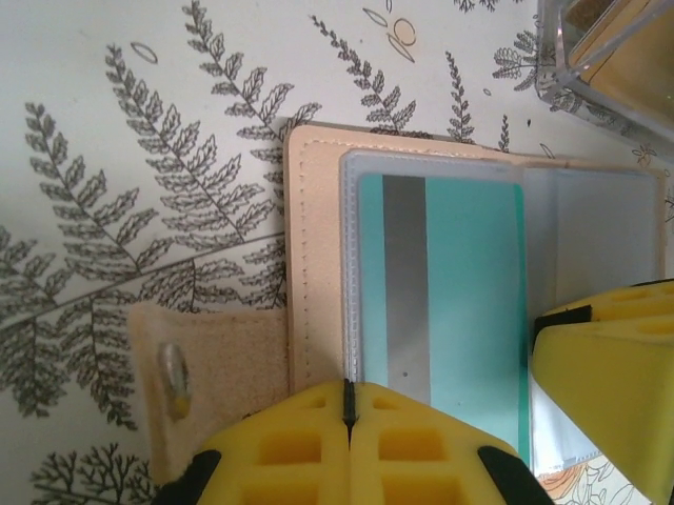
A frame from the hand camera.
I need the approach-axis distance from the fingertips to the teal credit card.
1.8 centimeters
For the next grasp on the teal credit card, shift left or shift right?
right
